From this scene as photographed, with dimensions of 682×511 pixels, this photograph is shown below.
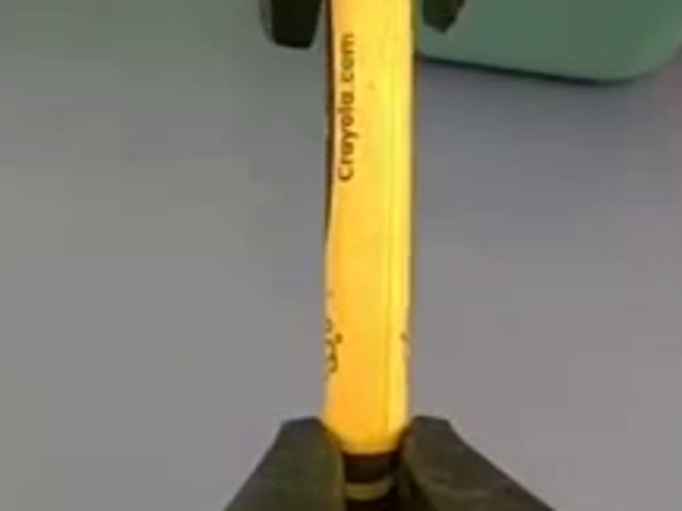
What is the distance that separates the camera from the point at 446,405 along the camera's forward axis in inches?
8.17

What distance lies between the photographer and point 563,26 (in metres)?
0.240

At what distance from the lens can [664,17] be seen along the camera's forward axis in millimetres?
236

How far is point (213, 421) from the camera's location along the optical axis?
196 mm

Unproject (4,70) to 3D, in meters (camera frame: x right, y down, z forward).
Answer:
(-0.077, -0.042, 0.234)

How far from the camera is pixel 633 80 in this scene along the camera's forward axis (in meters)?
0.268

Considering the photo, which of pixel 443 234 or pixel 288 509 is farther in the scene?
pixel 443 234

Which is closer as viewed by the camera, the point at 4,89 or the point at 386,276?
the point at 386,276

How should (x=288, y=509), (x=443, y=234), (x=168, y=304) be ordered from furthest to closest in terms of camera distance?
(x=443, y=234), (x=168, y=304), (x=288, y=509)

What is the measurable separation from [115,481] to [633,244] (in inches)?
5.02

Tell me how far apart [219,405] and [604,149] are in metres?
0.116

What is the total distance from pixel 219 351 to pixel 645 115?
12.6 cm

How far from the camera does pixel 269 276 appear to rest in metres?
0.217

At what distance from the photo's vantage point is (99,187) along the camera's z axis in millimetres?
221

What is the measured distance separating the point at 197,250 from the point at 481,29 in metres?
0.083

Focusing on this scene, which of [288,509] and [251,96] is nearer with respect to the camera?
[288,509]

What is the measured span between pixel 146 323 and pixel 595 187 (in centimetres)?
11.0

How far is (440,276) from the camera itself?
0.225 m

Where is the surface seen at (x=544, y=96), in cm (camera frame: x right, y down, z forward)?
(4.9, -3.9, 25.9)

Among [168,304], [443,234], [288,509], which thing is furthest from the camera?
[443,234]

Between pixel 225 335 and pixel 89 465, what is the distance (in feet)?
0.125

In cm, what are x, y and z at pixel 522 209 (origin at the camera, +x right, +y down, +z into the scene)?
(4.1, -1.0, 23.9)

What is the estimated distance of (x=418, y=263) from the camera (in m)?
0.226
